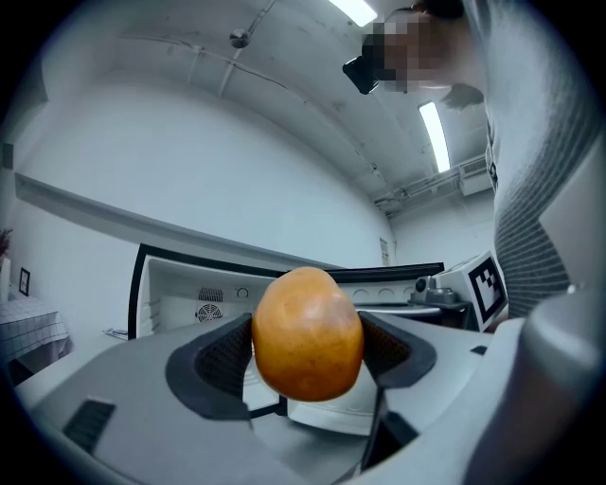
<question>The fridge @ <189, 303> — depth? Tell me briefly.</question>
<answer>Approximately 0.410 m.</answer>
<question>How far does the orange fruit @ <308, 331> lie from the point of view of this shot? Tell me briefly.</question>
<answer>About 0.076 m from the camera.</answer>
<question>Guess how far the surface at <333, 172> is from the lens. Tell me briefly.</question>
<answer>2.242 m or so.</answer>
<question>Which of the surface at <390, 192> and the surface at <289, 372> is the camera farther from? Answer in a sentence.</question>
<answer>The surface at <390, 192> is more distant.</answer>
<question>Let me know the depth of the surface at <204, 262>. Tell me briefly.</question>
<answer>About 0.312 m from the camera.</answer>
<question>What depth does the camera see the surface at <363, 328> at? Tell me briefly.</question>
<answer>Looks like 0.092 m.</answer>
